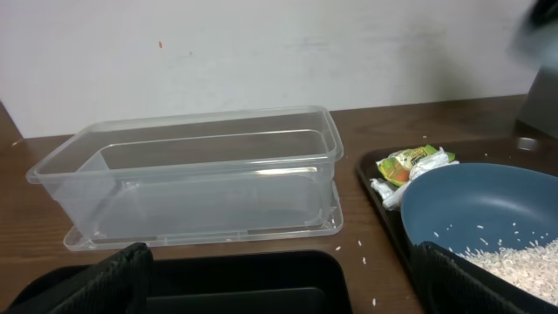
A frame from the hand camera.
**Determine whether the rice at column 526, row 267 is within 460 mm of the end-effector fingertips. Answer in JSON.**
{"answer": true}

